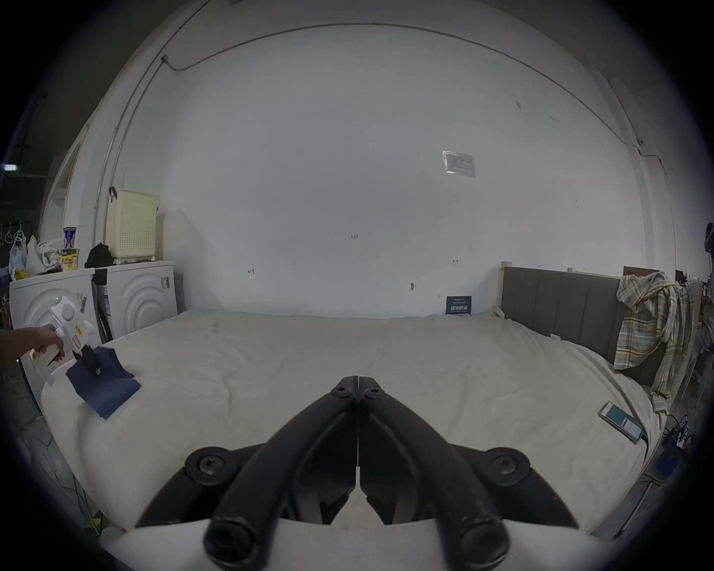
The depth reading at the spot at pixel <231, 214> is 116.4 cm.
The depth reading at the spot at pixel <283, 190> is 114.4 cm.
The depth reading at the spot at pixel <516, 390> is 40.3 cm.
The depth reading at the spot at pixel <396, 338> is 83.4 cm.
